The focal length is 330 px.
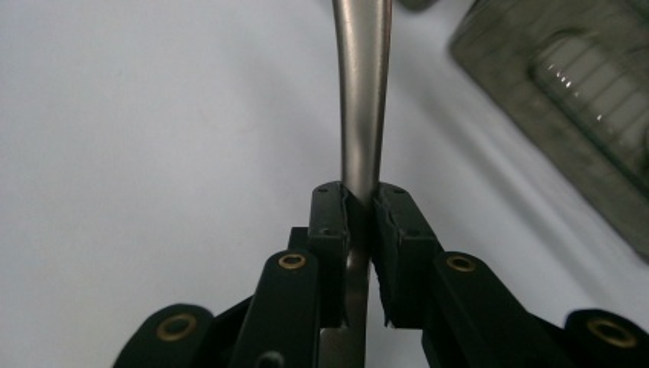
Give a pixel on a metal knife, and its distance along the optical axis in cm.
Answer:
(362, 92), 8.3 cm

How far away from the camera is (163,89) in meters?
0.165

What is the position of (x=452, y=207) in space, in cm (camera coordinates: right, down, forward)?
(6.2, 1.1, 15.9)

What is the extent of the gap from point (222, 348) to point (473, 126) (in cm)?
15.0

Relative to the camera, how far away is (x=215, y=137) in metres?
0.163

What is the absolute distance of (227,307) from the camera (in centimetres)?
15.3

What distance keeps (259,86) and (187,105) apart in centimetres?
3.7

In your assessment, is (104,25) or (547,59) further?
(104,25)

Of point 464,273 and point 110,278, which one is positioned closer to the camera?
point 464,273

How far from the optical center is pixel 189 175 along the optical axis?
6.32 inches

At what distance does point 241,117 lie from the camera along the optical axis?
164mm

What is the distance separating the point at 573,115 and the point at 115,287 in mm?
212

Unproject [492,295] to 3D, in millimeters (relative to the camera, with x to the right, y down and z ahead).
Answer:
(31, 20, 61)

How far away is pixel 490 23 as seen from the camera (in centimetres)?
13.3

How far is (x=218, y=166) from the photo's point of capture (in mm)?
161

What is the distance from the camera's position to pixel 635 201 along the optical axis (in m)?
0.135

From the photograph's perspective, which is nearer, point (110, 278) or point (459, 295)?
point (459, 295)

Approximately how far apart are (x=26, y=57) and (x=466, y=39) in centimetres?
21.6
